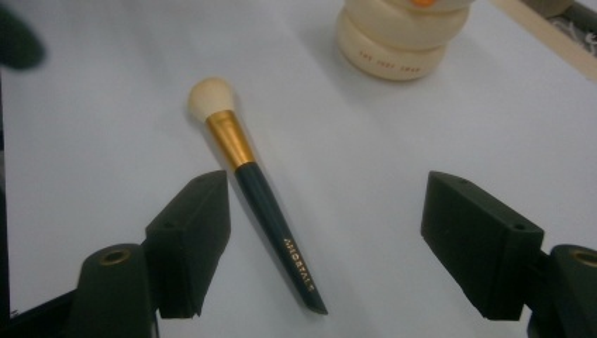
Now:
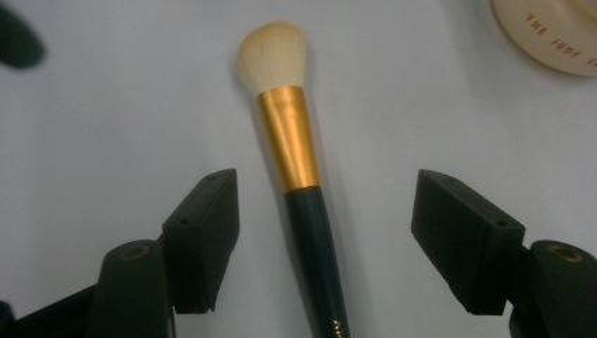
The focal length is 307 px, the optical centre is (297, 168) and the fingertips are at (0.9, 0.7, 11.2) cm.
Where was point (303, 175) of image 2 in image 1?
[243, 154]
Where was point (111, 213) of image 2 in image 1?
[106, 219]
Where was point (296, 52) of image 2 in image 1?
[225, 92]
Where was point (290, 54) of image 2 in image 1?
[222, 92]
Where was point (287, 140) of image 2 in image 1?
[229, 139]
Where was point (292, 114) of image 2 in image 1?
[229, 124]
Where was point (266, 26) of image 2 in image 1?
[204, 80]
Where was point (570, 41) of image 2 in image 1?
[386, 60]
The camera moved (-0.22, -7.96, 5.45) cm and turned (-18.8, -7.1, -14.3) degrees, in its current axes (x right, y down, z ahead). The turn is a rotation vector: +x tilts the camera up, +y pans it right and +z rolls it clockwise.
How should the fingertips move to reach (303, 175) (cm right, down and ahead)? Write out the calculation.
Match in image 1: (243, 154)
Lens distortion: small
With the camera's turn undone = (243, 154) rotated by (18.8, 7.1, 14.3) degrees = (297, 40)
Disparity in y = 40 - 175 = -135 px
Pixels from centre = 40 - 168 = -128 px
Depth = (focal length * move down - pixels from centre * move ahead) / disparity = (307 * (-7.96) - (-128) * 5.45) / (-135) = (-2443.72 - (-697.6)) / (-135) = -1746.12 / (-135) = 12.9 cm
Right of the camera = (x - centre x) * depth / focal length = (303 - 297) * 12.9 / 307 = 0.3 cm
Down from the camera = (y - centre y) * depth / focal length = (175 - 168) * 12.9 / 307 = 0.3 cm
Offset = (right, down, depth) - fingertips = (0.3, 0.3, 12.9) - (0.9, 0.7, 11.2) = (-0.6, -0.4, 1.7) cm
If I closed now, would that point be between the fingertips? no
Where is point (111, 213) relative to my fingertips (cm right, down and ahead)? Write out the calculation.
Match in image 1: (106, 219)
Lens distortion: small
With the camera's turn undone = (106, 219) rotated by (18.8, 7.1, 14.3) degrees = (157, 76)
Disparity in y = 76 - 213 = -137 px
Pixels from centre = 76 - 168 = -92 px
Depth = (focal length * move down - pixels from centre * move ahead) / disparity = (307 * (-7.96) - (-92) * 5.45) / (-137) = (-2443.72 - (-501.4)) / (-137) = -1942.32 / (-137) = 14.2 cm
Right of the camera = (x - centre x) * depth / focal length = (111 - 297) * 14.2 / 307 = -8.6 cm
Down from the camera = (y - centre y) * depth / focal length = (213 - 168) * 14.2 / 307 = 2.1 cm
Offset = (right, down, depth) - fingertips = (-8.6, 2.1, 14.2) - (0.9, 0.7, 11.2) = (-9.5, 1.4, 3.0) cm
If I closed now, would that point be between the fingertips? no
